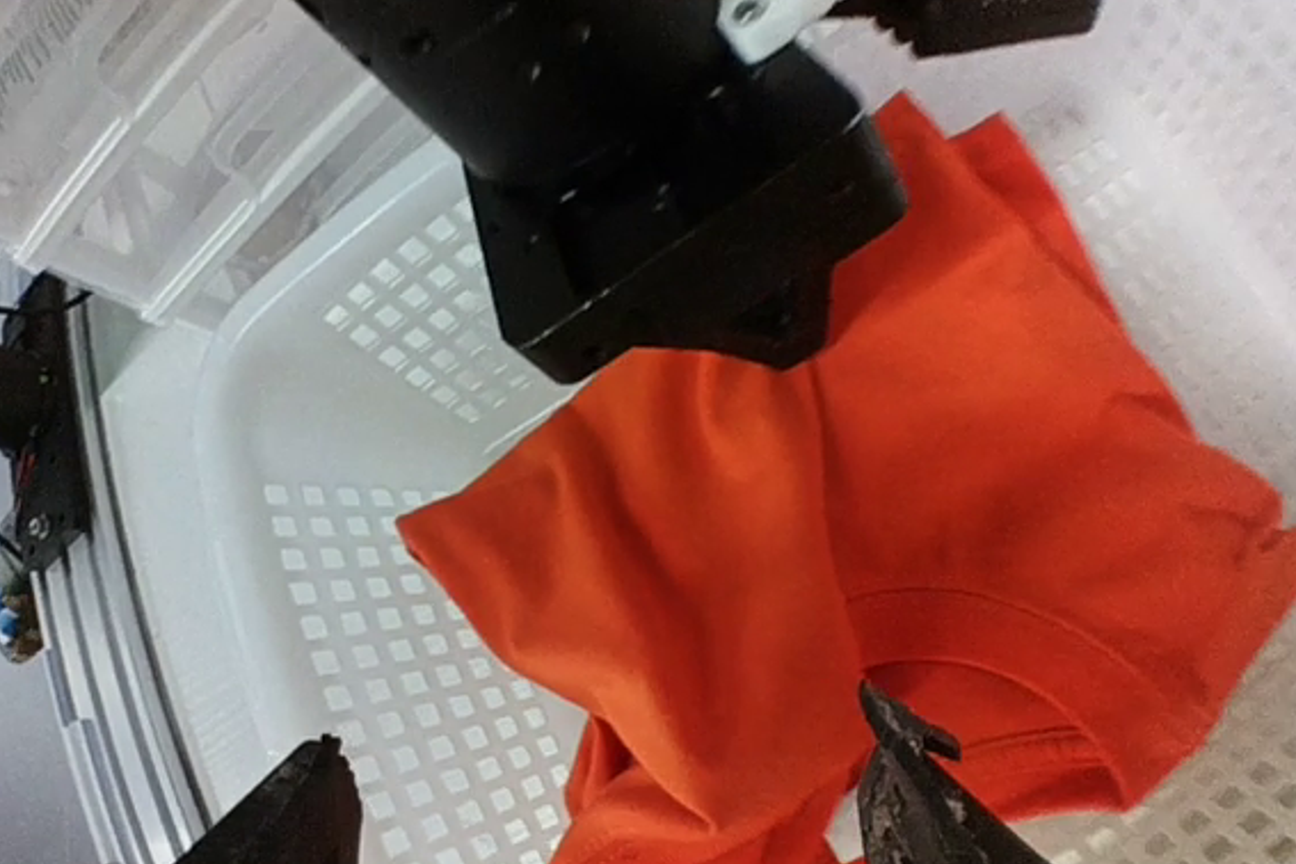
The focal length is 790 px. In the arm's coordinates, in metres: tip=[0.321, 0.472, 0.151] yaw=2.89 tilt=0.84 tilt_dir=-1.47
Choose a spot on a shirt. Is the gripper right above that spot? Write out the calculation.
Shirt: at (956, 501)
Where the gripper would land: (737, 715)
Gap right in the picture ≈ 0.055 m
Gap up in the picture ≈ 0.049 m
Picture right, in the arm's axes = (cos(yaw), sin(yaw)) = (cos(2.89), sin(2.89)) = (-0.969, 0.249)
Picture up, in the arm's axes = (-sin(yaw), cos(yaw)) = (-0.249, -0.969)
Move = gap right × picture right + gap up × picture up = 0.055 × (-0.969, 0.249) + 0.049 × (-0.249, -0.969) = (-0.065, -0.034) m
New position = tip + move = (0.321, 0.472) + (-0.065, -0.034) = (0.256, 0.438) m
Distance to move = √((-0.065)² + (-0.034)²) = 0.073 m
Lined up (within 0.02 m)? 0.073 ≥ 0.02, so no
